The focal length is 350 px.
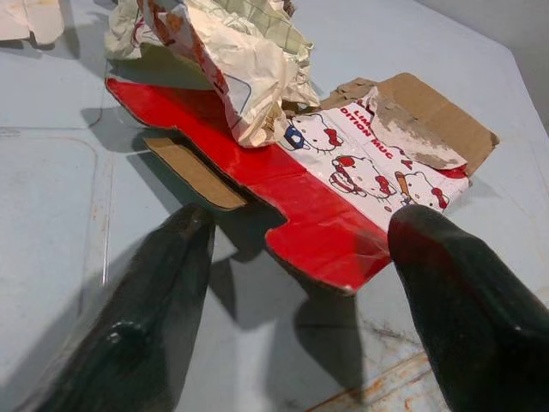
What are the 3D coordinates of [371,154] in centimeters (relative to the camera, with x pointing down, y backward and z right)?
(-2.5, -17.2, 4.8)

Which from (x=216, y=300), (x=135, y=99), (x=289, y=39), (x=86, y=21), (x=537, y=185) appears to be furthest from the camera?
(x=537, y=185)

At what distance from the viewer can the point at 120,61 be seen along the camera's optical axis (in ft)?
0.515

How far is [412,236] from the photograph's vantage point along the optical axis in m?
0.089

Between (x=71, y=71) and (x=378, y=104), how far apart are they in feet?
0.505

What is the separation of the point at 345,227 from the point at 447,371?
0.059 metres

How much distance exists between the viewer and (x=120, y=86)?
0.123m

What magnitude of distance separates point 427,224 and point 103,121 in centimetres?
11.8

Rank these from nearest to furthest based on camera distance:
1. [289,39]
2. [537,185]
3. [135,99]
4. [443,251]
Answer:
[443,251] < [135,99] < [289,39] < [537,185]

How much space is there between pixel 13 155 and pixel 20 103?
2.7cm

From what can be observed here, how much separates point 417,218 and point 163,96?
0.331 feet

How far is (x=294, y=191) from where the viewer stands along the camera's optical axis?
0.131m

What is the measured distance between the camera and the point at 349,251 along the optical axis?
0.109m

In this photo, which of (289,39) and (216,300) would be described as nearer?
(216,300)

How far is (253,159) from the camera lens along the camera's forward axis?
0.133 meters

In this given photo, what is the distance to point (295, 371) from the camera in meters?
0.094

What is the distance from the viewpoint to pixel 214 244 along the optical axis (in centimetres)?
11.2

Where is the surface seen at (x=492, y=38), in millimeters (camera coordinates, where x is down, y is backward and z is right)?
(-289, -599, 381)

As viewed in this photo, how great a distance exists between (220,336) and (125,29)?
13.6cm

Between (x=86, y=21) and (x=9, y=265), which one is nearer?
(x=9, y=265)

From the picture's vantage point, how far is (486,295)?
6.1 cm

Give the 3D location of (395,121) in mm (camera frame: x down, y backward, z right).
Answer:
(-46, -193, 68)
